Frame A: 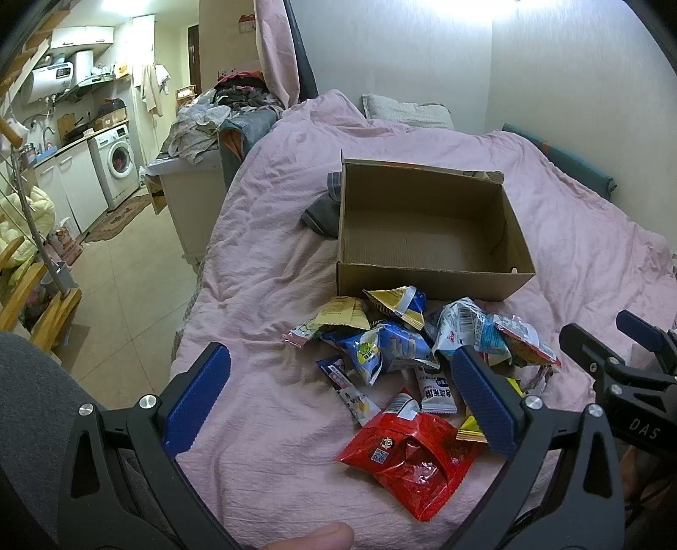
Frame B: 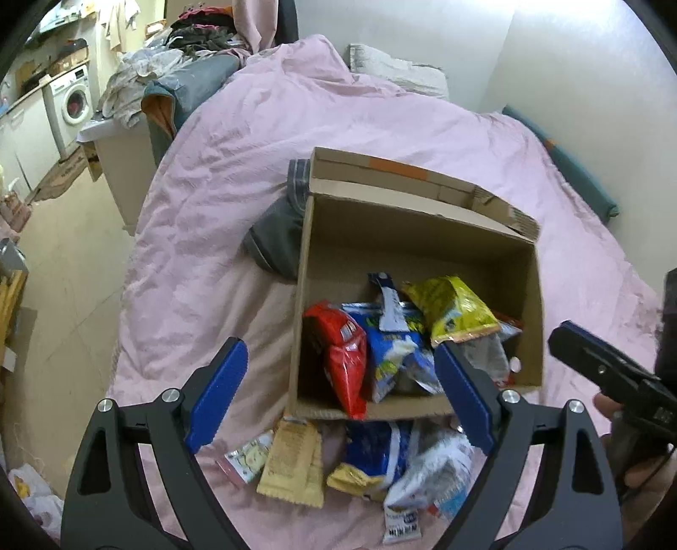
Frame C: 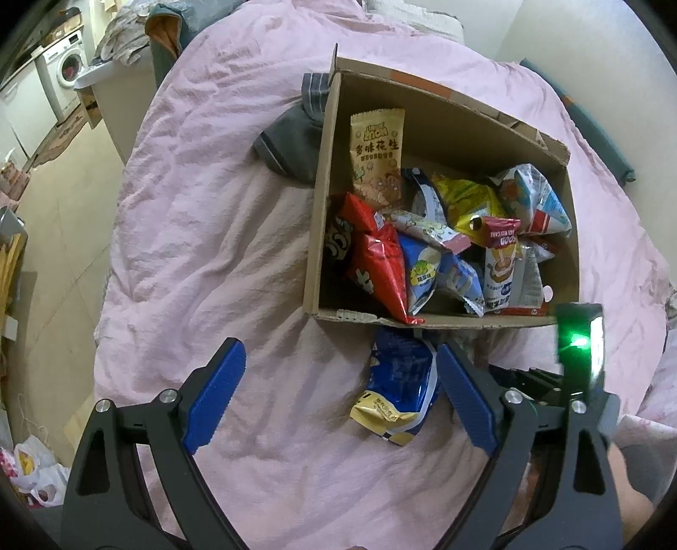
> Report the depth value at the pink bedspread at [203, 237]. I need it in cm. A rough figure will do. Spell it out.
Twenty-three centimetres.
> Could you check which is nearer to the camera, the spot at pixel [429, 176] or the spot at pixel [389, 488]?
The spot at pixel [389, 488].
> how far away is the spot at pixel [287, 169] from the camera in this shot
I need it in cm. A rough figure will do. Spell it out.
Twenty-seven centimetres.
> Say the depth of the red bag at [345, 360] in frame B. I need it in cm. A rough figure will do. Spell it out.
Twenty centimetres.
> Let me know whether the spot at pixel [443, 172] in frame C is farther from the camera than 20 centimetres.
Yes.
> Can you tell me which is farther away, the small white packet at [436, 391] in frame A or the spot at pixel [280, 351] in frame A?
The spot at pixel [280, 351] in frame A.
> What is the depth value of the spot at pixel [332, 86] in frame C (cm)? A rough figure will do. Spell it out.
Sixteen centimetres.
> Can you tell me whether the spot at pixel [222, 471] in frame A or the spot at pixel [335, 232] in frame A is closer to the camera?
The spot at pixel [222, 471] in frame A.
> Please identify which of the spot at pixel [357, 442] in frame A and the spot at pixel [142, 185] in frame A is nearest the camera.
The spot at pixel [357, 442] in frame A.
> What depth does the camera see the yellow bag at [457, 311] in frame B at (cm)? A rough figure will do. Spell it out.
Twenty-five centimetres.
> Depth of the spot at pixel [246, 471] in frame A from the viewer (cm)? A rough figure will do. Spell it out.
Seventeen centimetres.
